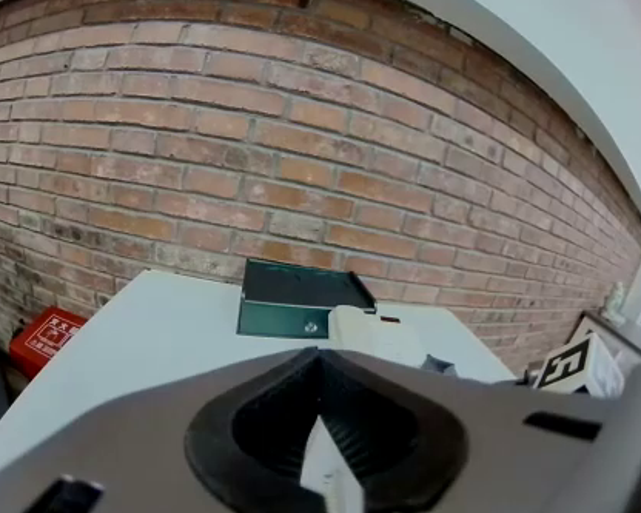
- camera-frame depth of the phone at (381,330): 14.6 inches
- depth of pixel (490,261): 23.9 inches
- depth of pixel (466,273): 23.9 inches
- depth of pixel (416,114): 16.8 inches
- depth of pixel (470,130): 17.8 inches
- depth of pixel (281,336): 15.7 inches
